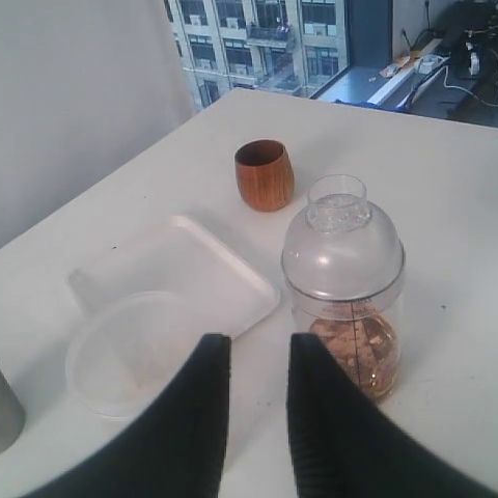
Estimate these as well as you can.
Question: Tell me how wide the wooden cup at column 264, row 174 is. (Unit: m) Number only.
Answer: 0.08

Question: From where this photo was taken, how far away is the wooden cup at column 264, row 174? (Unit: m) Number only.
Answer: 0.65

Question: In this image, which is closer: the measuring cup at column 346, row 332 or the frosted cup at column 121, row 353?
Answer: measuring cup

